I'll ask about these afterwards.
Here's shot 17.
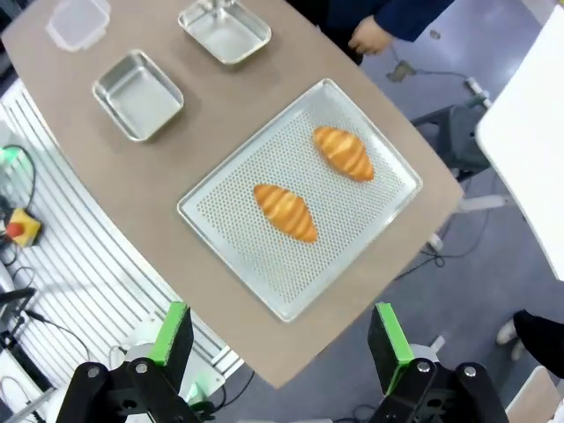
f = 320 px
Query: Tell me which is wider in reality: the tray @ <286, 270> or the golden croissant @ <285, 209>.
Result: the tray
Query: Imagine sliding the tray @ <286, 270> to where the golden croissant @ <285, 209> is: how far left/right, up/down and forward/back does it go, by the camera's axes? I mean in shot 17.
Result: 0.4 centimetres to the left / 11.5 centimetres up / 4.1 centimetres back
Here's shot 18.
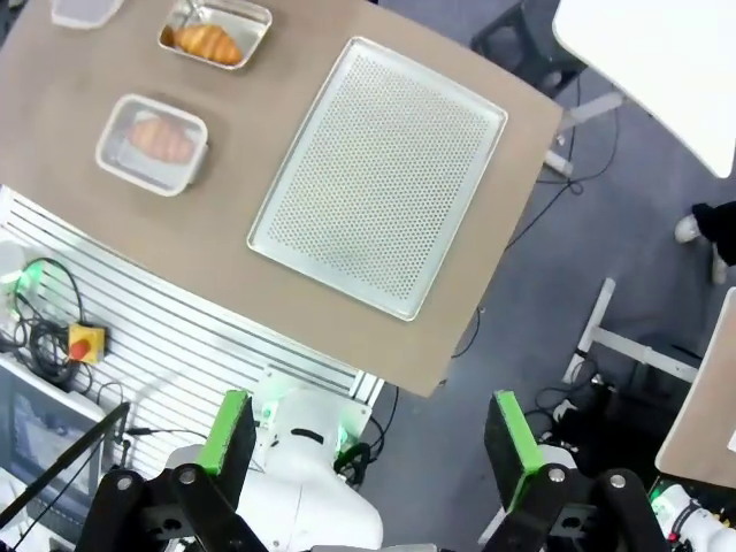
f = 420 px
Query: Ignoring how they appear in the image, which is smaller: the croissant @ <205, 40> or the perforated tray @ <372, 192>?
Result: the croissant
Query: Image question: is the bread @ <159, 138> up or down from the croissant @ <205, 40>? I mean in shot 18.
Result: down
